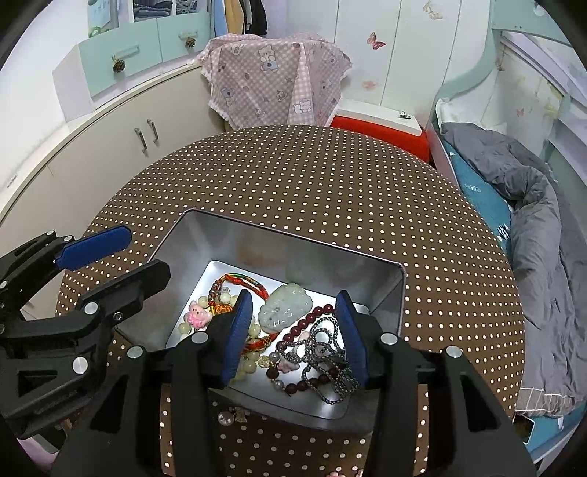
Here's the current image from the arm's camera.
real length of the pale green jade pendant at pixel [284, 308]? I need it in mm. 43
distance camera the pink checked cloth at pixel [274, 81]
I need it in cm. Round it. 80
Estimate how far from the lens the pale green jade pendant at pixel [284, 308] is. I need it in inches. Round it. 6
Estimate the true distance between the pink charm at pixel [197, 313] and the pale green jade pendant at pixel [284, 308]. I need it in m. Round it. 0.07
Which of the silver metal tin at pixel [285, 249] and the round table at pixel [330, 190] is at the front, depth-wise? silver metal tin
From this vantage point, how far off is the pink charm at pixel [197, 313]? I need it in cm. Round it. 15
